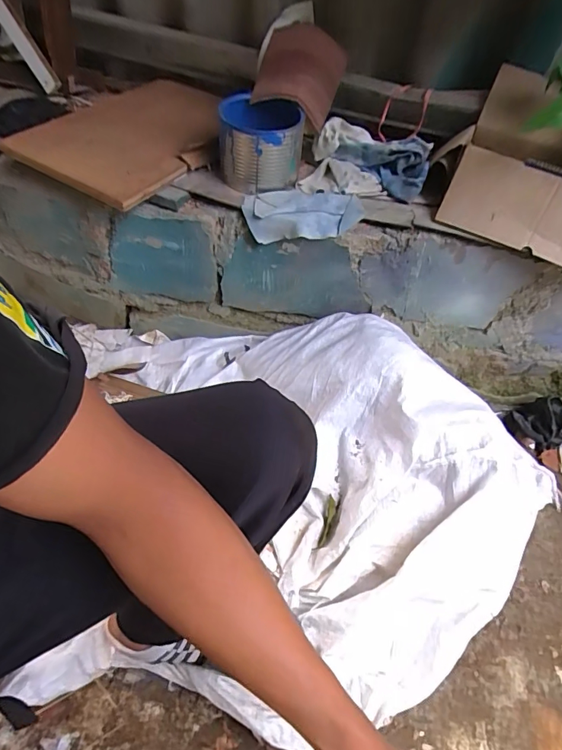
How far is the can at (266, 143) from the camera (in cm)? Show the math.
Edges: (249, 92), (249, 194)
Actual size ~ 19.3 cm
Apparent size = 194 - 92 = 102 px
Focal length ~ 440 px
Depth = focal length * actual size / apparent size = 440 * 19.3 / 102 = 83.3 cm
